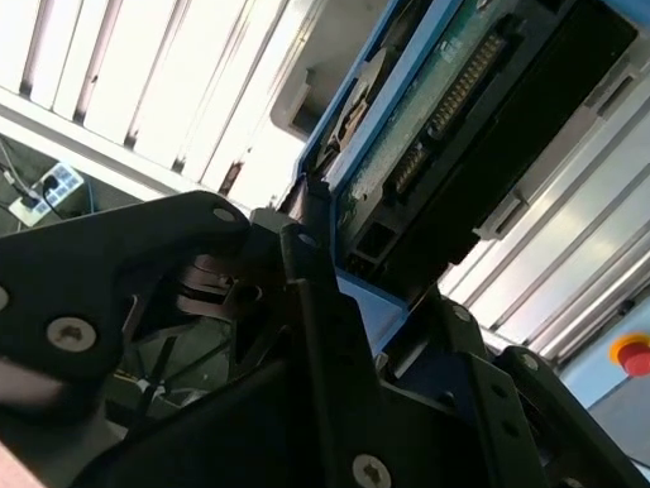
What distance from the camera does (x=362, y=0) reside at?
327 millimetres

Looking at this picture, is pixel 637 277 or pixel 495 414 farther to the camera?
pixel 637 277

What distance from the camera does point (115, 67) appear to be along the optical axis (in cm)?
36.2

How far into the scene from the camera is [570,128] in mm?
369

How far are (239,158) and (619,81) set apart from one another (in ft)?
0.889

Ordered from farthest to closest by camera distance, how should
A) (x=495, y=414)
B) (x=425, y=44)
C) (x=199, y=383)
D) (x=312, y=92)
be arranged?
(x=199, y=383) → (x=312, y=92) → (x=425, y=44) → (x=495, y=414)

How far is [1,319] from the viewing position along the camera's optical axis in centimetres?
6.4

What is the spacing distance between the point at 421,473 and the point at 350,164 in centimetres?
9.7

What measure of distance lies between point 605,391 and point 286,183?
354 millimetres

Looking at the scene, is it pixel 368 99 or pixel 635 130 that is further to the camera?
pixel 635 130

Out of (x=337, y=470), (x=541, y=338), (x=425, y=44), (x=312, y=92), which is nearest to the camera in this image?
(x=337, y=470)

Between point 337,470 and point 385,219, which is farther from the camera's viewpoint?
point 385,219

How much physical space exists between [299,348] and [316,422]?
17 mm

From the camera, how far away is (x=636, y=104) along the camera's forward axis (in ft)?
1.207

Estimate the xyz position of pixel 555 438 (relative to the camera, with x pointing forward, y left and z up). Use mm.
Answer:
(104, -49, -41)

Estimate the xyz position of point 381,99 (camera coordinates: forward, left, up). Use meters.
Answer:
(0.150, -0.017, 0.043)

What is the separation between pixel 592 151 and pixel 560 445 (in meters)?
0.342

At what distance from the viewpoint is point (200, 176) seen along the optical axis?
403mm

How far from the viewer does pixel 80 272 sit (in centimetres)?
7.7

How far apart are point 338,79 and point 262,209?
25.1 centimetres

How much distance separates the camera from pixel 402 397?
0.296 ft

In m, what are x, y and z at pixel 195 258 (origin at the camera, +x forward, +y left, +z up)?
(0.104, 0.027, -0.003)

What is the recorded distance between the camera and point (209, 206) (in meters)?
0.110
